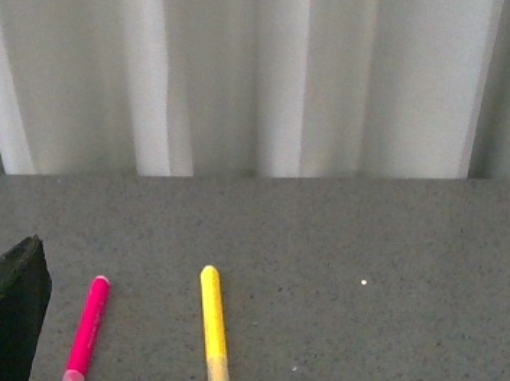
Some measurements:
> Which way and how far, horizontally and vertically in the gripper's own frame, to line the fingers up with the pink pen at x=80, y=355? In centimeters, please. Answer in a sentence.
The sideways and vertical offset from the gripper's axis to the pink pen at x=80, y=355 is 11.7 centimeters left and 28.8 centimeters down.
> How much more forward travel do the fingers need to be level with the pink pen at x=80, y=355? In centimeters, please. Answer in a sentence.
Moving straight along its axis, the tool tip reaches the level of the pink pen at x=80, y=355 after 20.6 centimeters.
